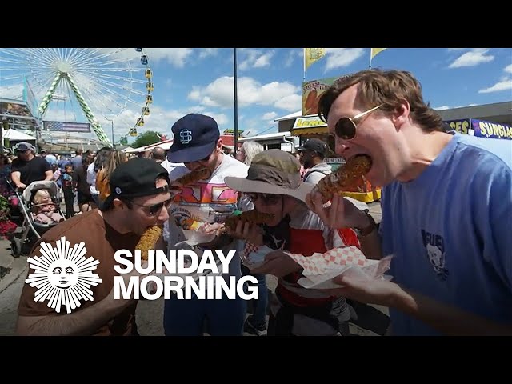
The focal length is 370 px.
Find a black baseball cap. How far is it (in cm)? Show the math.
Pixel: (135, 180)
Endpoints: (100, 204), (163, 167)
Size in the image = √((163 - 100)² + (204 - 167)²) = 73 px
Physical size ≈ 24.0 cm
Distance = focal length · physical size / size in the image = 370 · 24.0 / 73 = 121.6 cm
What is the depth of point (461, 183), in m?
0.855
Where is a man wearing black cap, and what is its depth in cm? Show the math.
Pixel: (209, 219)
Endpoints: (199, 114), (210, 334)
Size in the image = √((210 - 199)² + (334 - 114)²) = 220 px
Physical size ≈ 92.1 cm
Distance = focal length · physical size / size in the image = 370 · 92.1 / 220 = 154.9 cm
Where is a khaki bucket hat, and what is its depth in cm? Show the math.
Pixel: (273, 176)
Endpoints: (225, 178), (314, 186)
Size in the image = √((314 - 225)² + (186 - 178)²) = 89 px
Physical size ≈ 32.0 cm
Distance = focal length · physical size / size in the image = 370 · 32.0 / 89 = 133.0 cm
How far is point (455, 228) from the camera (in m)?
0.864
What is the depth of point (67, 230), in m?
1.113
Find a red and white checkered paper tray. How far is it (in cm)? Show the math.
Pixel: (339, 266)
Endpoints: (304, 269), (389, 264)
Size in the image = √((389 - 304)² + (269 - 264)²) = 85 px
Physical size ≈ 23.4 cm
Distance = focal length · physical size / size in the image = 370 · 23.4 / 85 = 101.9 cm
